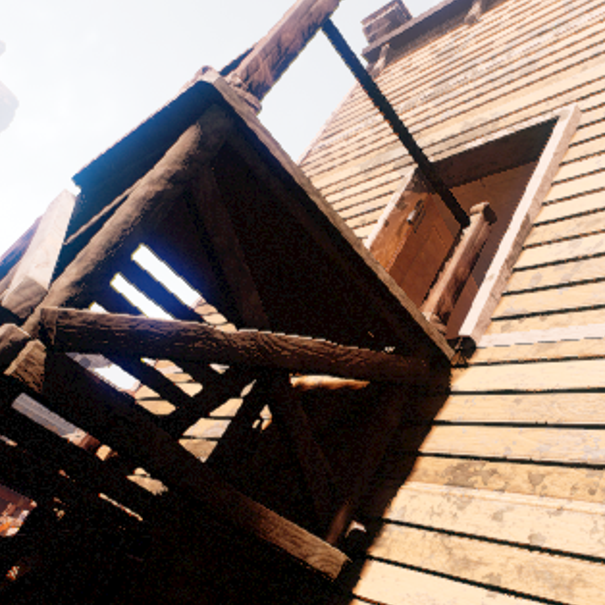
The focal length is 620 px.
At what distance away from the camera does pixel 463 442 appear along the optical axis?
10.5 feet

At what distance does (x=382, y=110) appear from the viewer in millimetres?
3752

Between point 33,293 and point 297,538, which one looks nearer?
point 33,293

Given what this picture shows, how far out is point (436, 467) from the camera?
323 centimetres

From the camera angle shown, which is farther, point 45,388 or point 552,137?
point 552,137

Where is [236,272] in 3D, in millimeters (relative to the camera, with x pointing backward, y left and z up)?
(-2915, 275, 114)

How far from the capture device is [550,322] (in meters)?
3.39

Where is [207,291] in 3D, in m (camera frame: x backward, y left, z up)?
(-4.50, 0.62, 0.04)

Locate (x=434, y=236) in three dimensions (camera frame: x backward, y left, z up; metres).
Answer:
(-6.16, -1.34, 0.64)

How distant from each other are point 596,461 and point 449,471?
83cm

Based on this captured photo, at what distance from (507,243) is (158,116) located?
7.28ft

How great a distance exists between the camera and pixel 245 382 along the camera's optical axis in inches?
182

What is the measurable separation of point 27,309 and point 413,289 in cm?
408

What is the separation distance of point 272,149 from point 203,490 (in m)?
1.56

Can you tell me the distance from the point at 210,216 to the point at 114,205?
0.52 meters

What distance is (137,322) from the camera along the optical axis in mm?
2488

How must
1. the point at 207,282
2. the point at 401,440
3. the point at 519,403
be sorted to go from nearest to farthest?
the point at 519,403 < the point at 401,440 < the point at 207,282

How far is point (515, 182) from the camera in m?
7.69

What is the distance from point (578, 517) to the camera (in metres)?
2.39

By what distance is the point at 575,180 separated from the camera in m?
4.24

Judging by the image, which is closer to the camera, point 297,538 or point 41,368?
point 41,368

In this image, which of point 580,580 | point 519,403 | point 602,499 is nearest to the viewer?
point 580,580

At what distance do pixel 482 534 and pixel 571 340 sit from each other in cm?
119
